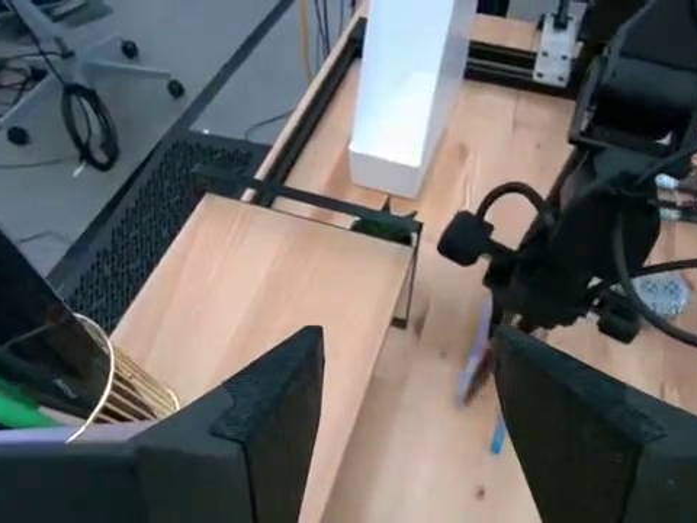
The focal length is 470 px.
- far object the spot at column 73, row 263 vs the spot at column 0, row 317: The spot at column 73, row 263.
- deeper object, the spot at column 372, row 106 vs the spot at column 219, row 71: The spot at column 219, row 71.
- range the spot at column 266, row 223 to the file holder near column 402, row 79: 24.4 cm.
- which nearer the spot at column 266, row 223 vs the file holder near column 402, row 79: The spot at column 266, row 223.
- distance from camera to the spot at column 488, row 475: 42.8 cm.
- depth reading for the spot at column 240, row 77: 203.5 cm.
- Euclidean distance the spot at column 0, row 317 to the spot at column 488, row 475: 39.7 cm.
